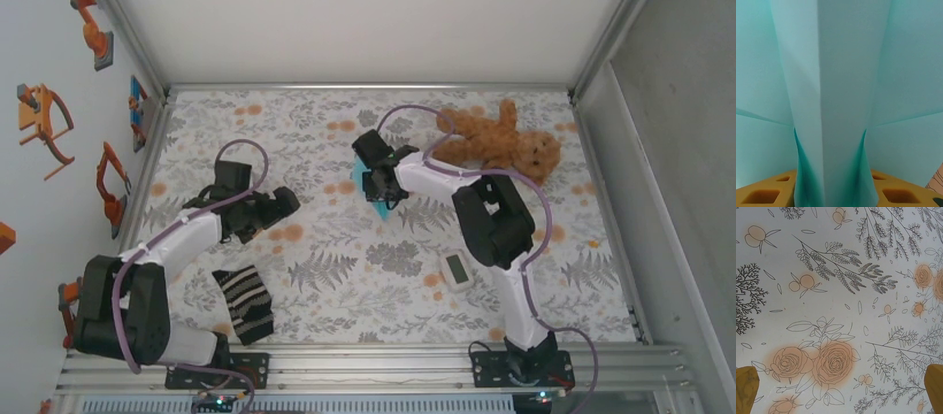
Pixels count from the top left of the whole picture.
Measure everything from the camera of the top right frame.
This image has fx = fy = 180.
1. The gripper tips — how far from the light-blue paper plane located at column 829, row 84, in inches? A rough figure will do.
The distance separating the light-blue paper plane located at column 829, row 84 from the fingertips is 2 in.
